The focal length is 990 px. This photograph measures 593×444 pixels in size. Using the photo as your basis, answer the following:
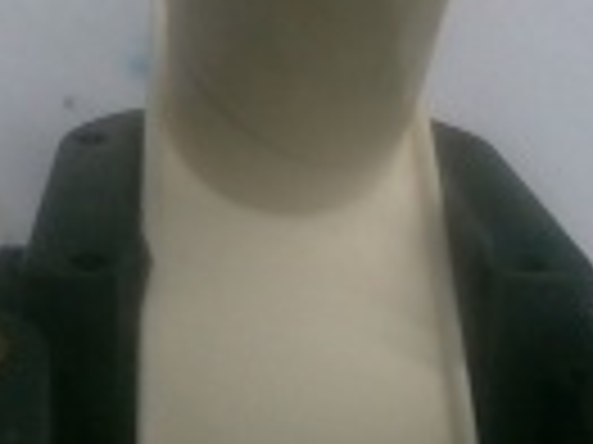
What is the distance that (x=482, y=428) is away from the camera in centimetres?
8.5

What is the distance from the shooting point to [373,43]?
0.085 m

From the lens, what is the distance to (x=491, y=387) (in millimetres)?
84

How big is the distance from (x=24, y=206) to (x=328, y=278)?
109 mm

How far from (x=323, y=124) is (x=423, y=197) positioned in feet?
0.041

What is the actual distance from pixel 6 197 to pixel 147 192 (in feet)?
0.326

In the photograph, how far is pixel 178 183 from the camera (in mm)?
94

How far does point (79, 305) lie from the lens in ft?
0.258

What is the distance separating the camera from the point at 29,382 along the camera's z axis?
0.068 m

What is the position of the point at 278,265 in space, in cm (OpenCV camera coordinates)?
(-0.2, 0.4, 9.0)

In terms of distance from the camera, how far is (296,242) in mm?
91

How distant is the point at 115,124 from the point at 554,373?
0.054m

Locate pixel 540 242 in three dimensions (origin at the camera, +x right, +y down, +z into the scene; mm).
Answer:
(21, 2, 87)

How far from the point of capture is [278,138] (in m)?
0.092

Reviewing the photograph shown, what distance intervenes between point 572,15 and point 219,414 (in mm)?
239

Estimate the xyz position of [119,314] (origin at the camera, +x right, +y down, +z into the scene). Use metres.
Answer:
(-0.014, 0.007, 0.079)

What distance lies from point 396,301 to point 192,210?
0.067 ft

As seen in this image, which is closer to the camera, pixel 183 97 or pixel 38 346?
pixel 38 346

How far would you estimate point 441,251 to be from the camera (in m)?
0.092
